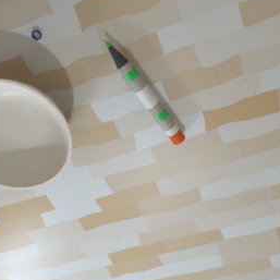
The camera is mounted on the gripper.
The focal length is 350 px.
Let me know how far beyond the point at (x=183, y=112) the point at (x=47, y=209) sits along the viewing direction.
0.084 m
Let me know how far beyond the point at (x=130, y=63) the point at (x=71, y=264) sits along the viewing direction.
0.178 m
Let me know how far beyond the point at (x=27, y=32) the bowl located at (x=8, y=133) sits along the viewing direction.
0.059 m
